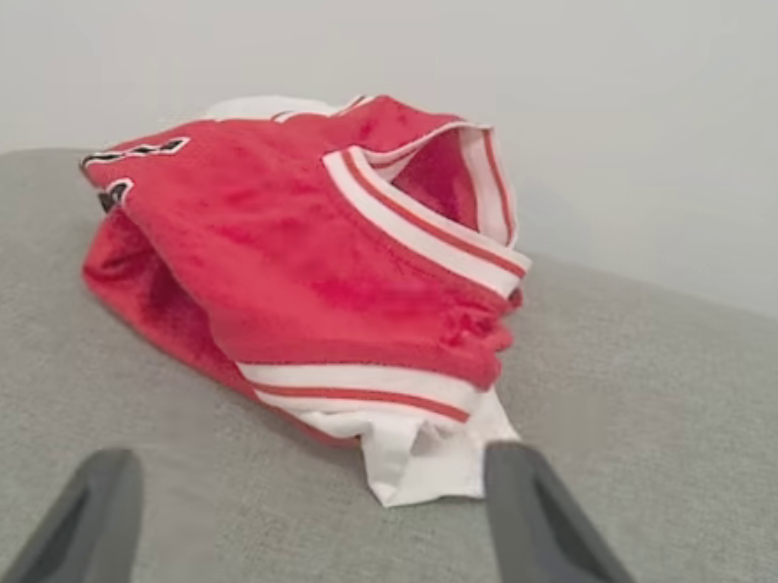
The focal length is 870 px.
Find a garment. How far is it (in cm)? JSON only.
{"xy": [309, 262], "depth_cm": 31.9}
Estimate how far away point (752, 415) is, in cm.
36.3
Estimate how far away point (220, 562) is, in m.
0.26
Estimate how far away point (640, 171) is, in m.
0.65
